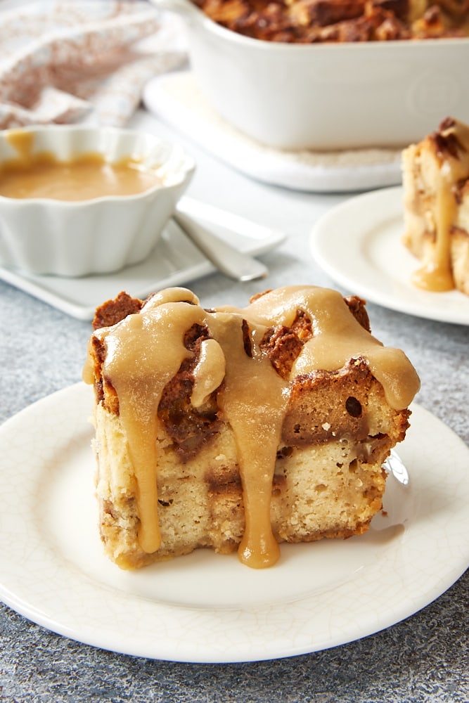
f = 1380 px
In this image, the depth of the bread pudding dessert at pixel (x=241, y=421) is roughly 37 centimeters.
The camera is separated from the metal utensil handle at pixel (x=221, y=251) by 56 centimeters.
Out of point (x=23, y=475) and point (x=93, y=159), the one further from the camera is point (x=93, y=159).
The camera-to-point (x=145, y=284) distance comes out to 55 centimeters.
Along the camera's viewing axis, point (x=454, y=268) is 53 centimeters out.
